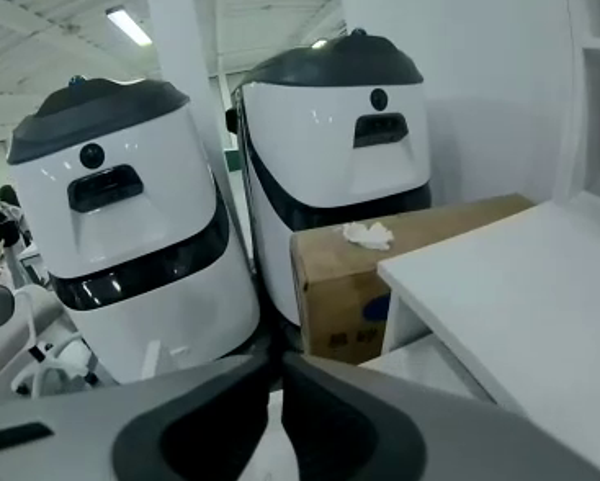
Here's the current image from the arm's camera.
Query: How far is the spot at pixel (x=453, y=112) from me, looking through this camera (cm)?
Result: approximately 70.5 centimetres
Query: depth from camera for the spot at pixel (x=434, y=221)
(in cm)
Result: approximately 45.5 centimetres
Query: What depth does the camera see the spot at pixel (x=380, y=103) at (cm)?
Result: approximately 54.3 centimetres
Query: Using depth, how far is the spot at pixel (x=434, y=221) from the spot at pixel (x=113, y=103) (cm)?
Result: approximately 69.5 centimetres
Query: What's the 3D distance the spot at pixel (x=453, y=112) to the spot at pixel (x=466, y=130) (cm)?
Result: approximately 7.9 centimetres
Query: Who is nearer to the camera, the spot at pixel (x=466, y=130) or the spot at pixel (x=71, y=373)?
Result: the spot at pixel (x=466, y=130)
Query: From where this photo was taken, how far away is the spot at pixel (x=198, y=66) (cm)?
Result: approximately 96.6 centimetres
Query: How much distance separates the camera from the spot at pixel (x=113, y=103) (cm)?
Result: approximately 38.9 centimetres
